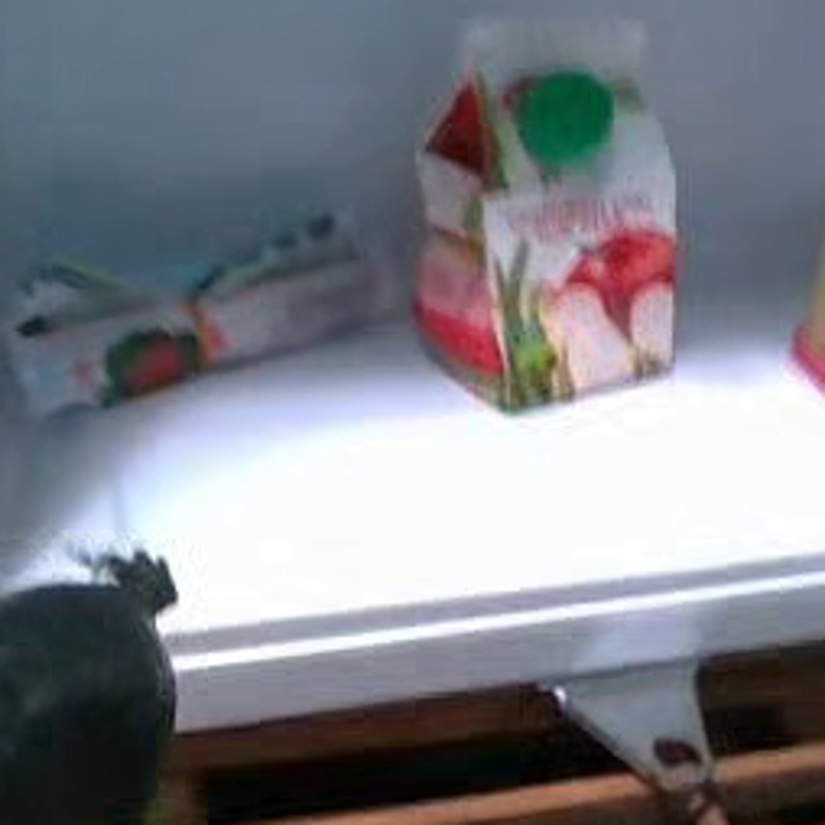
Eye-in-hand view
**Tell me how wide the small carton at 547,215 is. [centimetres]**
Close to 8.0 centimetres.

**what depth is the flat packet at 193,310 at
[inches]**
Depth: 16.8 inches.

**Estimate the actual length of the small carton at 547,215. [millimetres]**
around 118 millimetres

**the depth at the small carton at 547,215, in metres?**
Close to 0.412 metres.

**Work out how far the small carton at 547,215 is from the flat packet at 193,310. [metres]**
Roughly 0.118 metres in a straight line.

